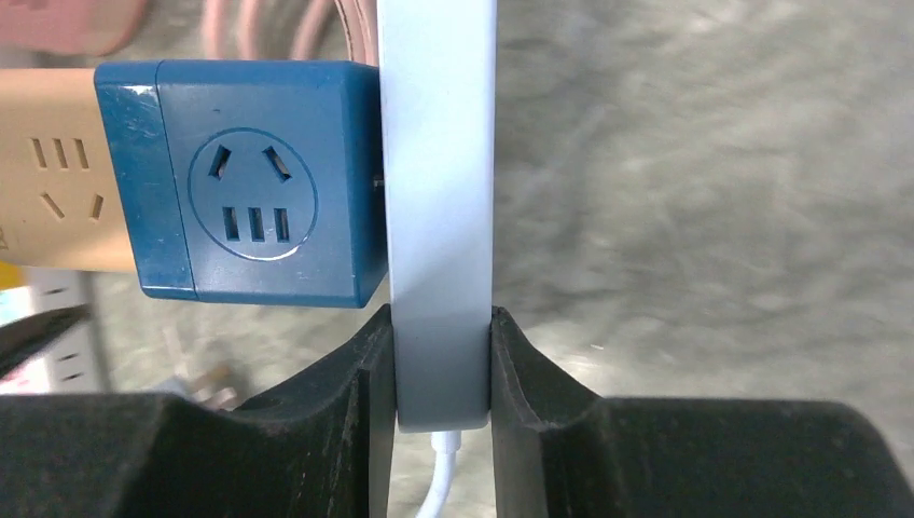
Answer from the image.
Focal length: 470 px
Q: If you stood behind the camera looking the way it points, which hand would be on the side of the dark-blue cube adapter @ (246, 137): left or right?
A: left
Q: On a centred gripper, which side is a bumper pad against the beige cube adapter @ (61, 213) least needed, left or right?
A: right
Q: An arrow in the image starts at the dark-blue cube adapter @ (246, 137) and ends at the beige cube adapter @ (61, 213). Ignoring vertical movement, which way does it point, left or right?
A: left
